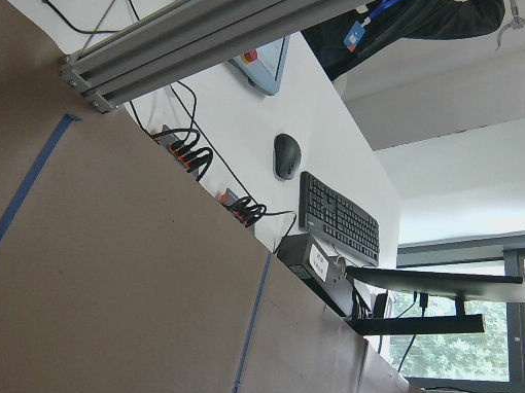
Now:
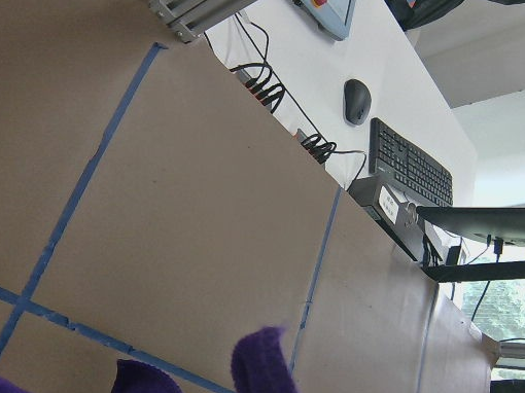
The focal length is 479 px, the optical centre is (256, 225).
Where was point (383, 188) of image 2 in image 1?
[313, 246]
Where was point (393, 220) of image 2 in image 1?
[323, 278]
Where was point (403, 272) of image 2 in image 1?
[333, 334]
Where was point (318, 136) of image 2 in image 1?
[248, 198]
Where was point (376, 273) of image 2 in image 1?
[306, 338]
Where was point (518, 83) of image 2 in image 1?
[436, 130]
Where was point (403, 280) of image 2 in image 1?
[333, 343]
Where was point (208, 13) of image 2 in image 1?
[128, 86]
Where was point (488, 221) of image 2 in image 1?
[414, 281]
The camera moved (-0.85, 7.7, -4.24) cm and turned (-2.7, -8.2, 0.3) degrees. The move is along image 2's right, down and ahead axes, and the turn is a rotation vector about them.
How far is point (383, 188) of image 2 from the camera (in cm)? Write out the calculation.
Same point in image 1: (313, 246)
Lens distortion: small
Without the rotation = (313, 246) rotated by (2.7, 8.2, -0.3) degrees = (384, 223)
Parallax in y = 223 - 188 = 35 px
Pixels from centre = 223 - 225 = -2 px
Depth = (focal length × move down - pixels from centre × move ahead) / parallax = (479 × 7.7 - (-2) × (-4.24)) / 35 = (3688.3 - 8.48) / 35 = 3679.82 / 35 = 105.1 cm
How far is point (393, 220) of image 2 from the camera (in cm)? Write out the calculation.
Same point in image 1: (323, 278)
Lens distortion: small
Without the rotation = (323, 278) rotated by (2.7, 8.2, -0.3) degrees = (395, 256)
Parallax in y = 256 - 220 = 36 px
Pixels from centre = 256 - 225 = 31 px
Depth = (focal length × move down - pixels from centre × move ahead) / parallax = (479 × 7.7 - 31 × (-4.24)) / 36 = (3688.3 - (-131.44)) / 36 = 3819.74 / 36 = 106.1 cm
